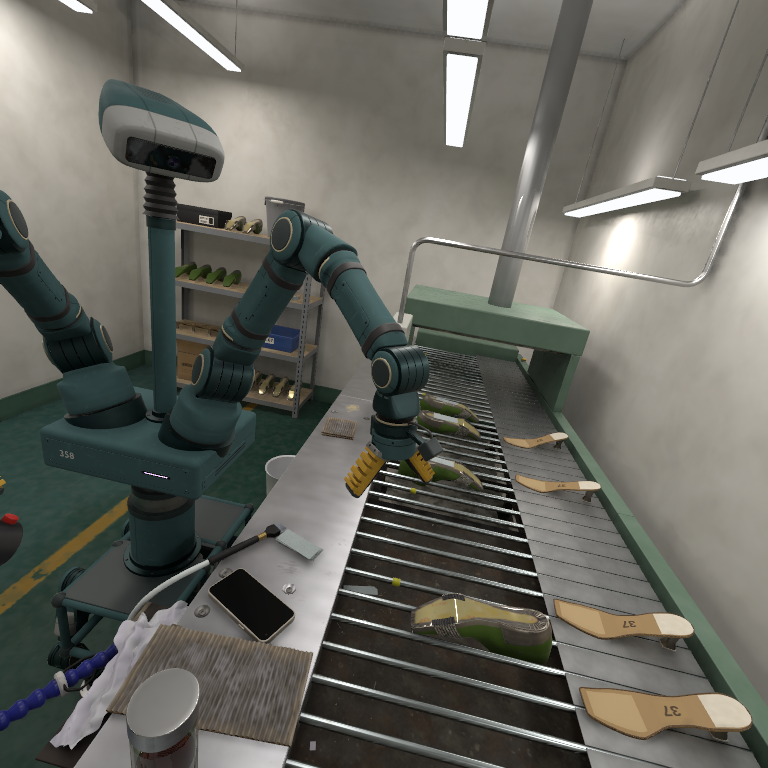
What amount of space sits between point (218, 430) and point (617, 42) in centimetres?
307.8

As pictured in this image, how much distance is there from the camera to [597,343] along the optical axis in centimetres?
213.9

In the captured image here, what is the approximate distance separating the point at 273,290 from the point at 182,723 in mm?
633

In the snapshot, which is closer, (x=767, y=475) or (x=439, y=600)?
(x=439, y=600)

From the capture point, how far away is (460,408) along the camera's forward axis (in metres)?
1.71

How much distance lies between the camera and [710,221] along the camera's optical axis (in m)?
1.42

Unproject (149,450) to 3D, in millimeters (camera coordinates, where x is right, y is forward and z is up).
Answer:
(-514, 892, -146)

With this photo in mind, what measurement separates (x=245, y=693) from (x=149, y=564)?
0.65 metres

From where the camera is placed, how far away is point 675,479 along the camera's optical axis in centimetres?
132.6

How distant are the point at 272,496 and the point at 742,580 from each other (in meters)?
1.19

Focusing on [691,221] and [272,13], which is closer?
[691,221]

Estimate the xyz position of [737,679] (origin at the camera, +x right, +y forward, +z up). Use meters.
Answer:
(0.637, 0.733, -0.532)

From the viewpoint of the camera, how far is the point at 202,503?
1388mm

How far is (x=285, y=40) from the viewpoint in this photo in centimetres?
276.3

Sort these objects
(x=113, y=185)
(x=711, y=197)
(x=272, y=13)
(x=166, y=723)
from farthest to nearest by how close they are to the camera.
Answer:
(x=113, y=185)
(x=272, y=13)
(x=711, y=197)
(x=166, y=723)

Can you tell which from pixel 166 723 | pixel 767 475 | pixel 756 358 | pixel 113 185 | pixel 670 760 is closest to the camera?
pixel 166 723

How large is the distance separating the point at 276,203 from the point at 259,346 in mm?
2242

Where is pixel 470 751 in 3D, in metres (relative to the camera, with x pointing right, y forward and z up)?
(0.145, 0.682, -0.616)

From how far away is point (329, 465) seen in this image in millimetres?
1208

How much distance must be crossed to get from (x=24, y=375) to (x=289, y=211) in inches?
112.60

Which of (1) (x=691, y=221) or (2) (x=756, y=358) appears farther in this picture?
(1) (x=691, y=221)

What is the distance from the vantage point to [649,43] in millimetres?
2256

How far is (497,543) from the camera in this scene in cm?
118.6
